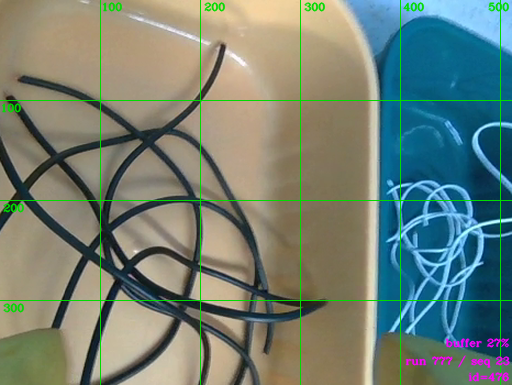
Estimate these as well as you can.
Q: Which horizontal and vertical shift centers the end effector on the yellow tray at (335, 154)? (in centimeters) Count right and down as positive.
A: (5.3, 0.0)
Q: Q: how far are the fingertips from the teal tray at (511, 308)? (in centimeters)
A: 26.3
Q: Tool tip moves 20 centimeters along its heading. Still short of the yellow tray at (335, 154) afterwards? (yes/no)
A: No
